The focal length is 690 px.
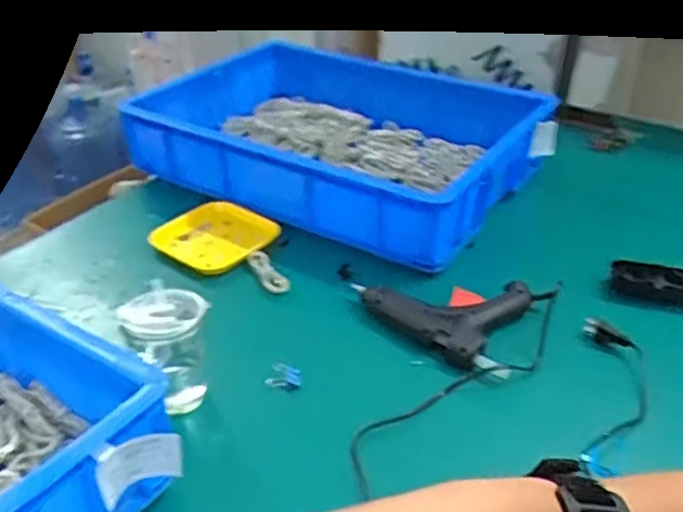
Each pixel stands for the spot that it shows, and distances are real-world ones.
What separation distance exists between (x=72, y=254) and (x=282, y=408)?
392 millimetres

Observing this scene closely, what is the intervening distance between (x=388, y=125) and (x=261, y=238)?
29.9cm

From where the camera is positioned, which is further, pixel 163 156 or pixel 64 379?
pixel 163 156

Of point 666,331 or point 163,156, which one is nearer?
point 666,331

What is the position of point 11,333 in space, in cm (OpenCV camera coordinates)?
(-31.6, 7.4, 66.5)

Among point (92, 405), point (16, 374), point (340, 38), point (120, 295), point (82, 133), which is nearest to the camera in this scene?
point (92, 405)

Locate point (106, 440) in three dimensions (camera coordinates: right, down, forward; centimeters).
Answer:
(-17.9, 14.1, 53.1)

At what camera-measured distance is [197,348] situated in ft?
2.288

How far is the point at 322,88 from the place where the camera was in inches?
45.34

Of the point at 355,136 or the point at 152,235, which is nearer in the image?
the point at 152,235

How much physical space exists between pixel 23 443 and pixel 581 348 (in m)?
0.540

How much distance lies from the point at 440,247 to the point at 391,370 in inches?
6.87

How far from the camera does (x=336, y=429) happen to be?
701 millimetres

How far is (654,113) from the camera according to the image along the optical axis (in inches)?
32.31

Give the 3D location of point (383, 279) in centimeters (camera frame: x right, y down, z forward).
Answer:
(5.0, 2.8, 82.4)

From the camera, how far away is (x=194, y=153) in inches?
38.82

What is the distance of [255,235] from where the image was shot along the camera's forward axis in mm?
881

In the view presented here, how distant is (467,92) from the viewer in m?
0.865

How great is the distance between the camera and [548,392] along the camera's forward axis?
688mm

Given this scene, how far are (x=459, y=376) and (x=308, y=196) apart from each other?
30.7 cm

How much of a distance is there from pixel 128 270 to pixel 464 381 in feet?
1.433

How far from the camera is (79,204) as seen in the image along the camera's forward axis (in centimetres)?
168.6

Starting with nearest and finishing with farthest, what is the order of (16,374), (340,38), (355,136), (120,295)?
(16,374)
(120,295)
(355,136)
(340,38)
